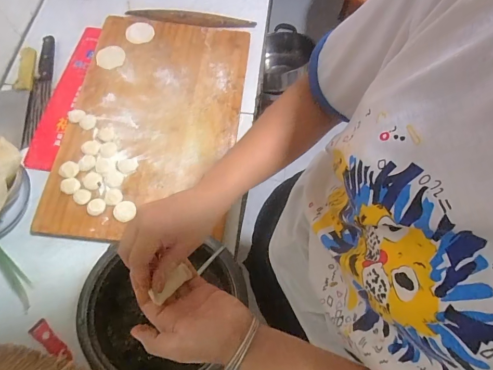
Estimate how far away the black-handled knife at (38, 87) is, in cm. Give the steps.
Opposite edges: (53, 37), (25, 148)
Actual size across the view ≈ 27.3 cm
Size in the image = sqrt((53 - 25)^2 + (148 - 37)^2) = 114 px
Focal length ≈ 320 px
Depth = focal length * actual size / size in the image = 320 * 27.3 / 114 = 76.6 cm
